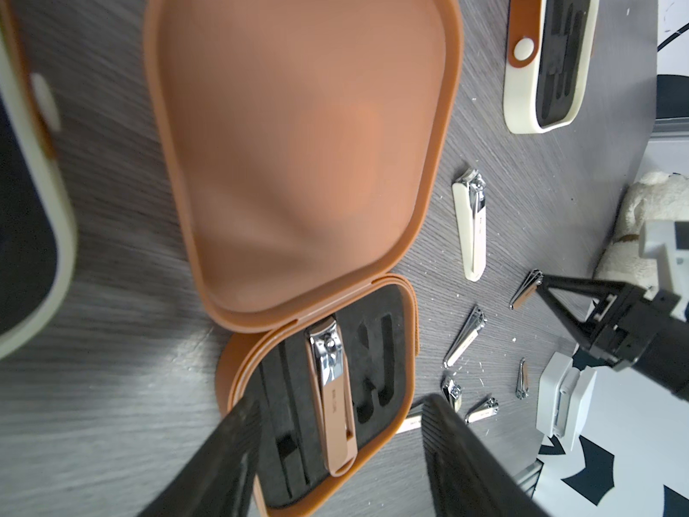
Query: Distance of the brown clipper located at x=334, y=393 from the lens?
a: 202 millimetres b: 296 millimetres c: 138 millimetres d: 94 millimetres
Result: c
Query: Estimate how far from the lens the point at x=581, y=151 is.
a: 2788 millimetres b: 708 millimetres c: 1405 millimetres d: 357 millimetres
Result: d
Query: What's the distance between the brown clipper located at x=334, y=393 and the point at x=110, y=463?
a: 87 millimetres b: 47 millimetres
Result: a
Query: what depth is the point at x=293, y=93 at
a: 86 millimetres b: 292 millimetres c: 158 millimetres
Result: a
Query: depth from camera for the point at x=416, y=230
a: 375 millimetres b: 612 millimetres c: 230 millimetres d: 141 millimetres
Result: d
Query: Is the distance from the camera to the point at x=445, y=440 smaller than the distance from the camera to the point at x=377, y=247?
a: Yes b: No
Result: a
